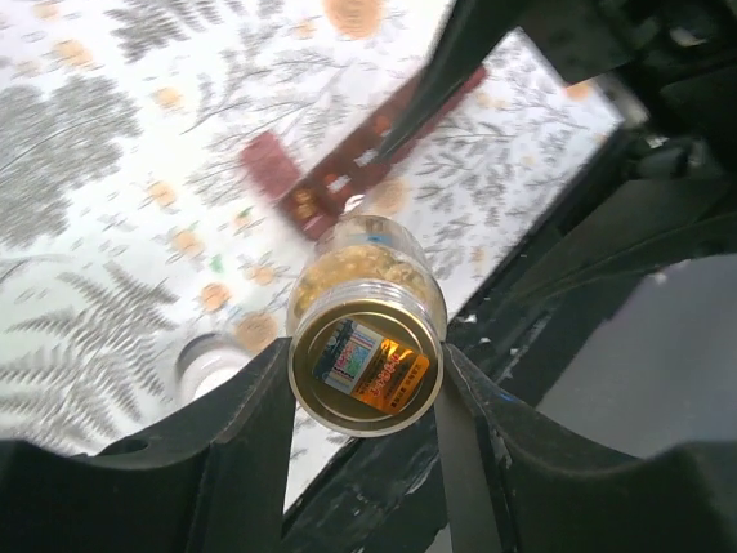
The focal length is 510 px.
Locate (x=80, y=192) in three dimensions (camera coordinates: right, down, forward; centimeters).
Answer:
(-18.1, -5.3, 31.8)

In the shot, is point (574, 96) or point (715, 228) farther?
point (574, 96)

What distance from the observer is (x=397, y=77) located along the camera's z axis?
397 millimetres

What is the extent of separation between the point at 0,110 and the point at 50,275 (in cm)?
10.0

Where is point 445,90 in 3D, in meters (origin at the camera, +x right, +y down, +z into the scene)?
(0.027, -0.065, 0.180)

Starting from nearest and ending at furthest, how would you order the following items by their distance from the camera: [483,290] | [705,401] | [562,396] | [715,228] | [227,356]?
[715,228] → [227,356] → [483,290] → [562,396] → [705,401]

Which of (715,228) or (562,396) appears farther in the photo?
(562,396)

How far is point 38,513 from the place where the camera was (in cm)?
3.8

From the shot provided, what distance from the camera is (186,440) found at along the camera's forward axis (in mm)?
75

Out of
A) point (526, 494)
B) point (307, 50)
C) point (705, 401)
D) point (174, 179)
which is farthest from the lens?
point (705, 401)

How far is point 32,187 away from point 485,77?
33.0 cm

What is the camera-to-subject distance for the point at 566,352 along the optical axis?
48.3 centimetres

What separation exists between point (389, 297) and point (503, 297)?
34.3 cm

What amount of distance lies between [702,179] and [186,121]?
298mm

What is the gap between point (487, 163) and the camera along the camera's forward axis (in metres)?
0.434

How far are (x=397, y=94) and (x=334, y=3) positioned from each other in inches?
3.18

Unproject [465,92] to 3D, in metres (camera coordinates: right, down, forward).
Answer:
(0.078, -0.148, 0.409)

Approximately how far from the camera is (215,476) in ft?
0.230

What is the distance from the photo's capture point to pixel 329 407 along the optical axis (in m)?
0.133

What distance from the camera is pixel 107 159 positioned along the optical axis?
32.3 centimetres

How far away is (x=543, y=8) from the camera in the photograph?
0.187 m

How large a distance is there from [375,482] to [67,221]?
0.983 feet

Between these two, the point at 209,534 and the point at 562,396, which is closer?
the point at 209,534
